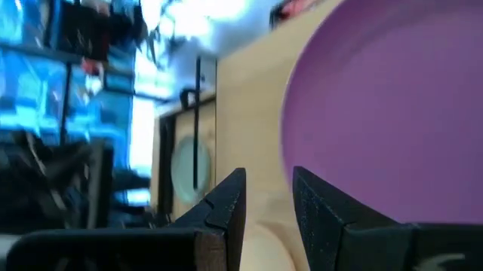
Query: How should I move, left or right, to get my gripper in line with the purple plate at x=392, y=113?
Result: right
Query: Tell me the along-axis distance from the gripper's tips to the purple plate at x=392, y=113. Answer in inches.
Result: 3.7
